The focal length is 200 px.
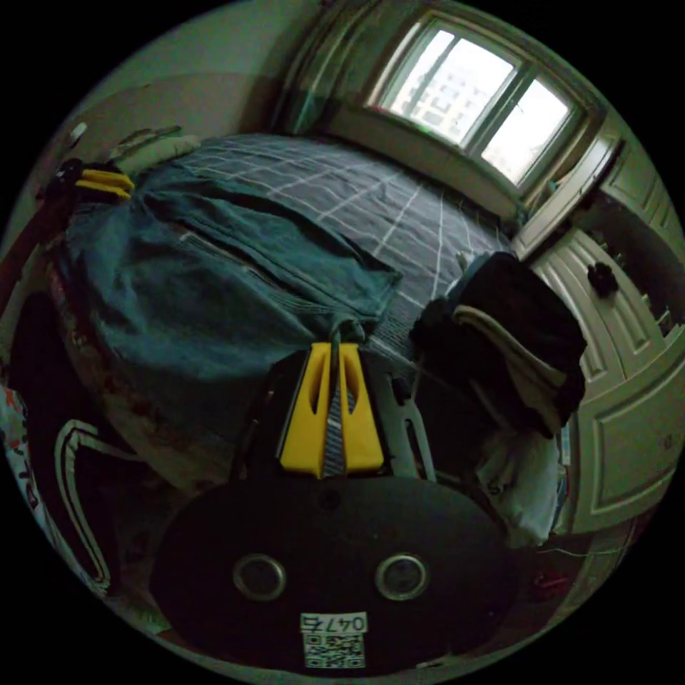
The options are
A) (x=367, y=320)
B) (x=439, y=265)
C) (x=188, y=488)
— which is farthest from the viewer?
(x=439, y=265)

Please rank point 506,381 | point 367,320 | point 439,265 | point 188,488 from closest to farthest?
point 188,488, point 506,381, point 367,320, point 439,265

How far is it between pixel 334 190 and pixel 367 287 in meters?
0.559

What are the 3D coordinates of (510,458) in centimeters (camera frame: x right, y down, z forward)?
(33.2, 22.0, 28.4)

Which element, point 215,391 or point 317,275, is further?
point 317,275

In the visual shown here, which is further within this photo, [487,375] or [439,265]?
[439,265]

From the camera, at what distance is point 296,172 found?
0.668 metres

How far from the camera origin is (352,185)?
762 mm

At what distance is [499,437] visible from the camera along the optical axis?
1.070 feet

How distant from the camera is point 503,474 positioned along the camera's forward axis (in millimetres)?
268

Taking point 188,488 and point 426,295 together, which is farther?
point 426,295

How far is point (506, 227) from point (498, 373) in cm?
204.9

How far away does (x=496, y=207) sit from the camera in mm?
1318

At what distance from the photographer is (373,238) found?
56.6 cm

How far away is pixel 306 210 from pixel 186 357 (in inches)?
21.02

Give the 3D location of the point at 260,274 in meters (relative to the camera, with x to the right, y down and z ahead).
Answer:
(-0.170, -0.149, 0.371)

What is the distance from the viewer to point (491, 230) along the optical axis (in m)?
1.313

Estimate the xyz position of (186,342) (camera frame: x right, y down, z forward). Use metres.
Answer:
(-0.250, -0.009, 0.261)

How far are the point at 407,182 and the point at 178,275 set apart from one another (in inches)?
60.65

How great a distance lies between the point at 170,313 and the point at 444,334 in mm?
479

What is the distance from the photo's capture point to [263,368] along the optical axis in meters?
0.291

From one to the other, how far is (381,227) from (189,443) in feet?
2.527

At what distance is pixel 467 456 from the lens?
0.328m
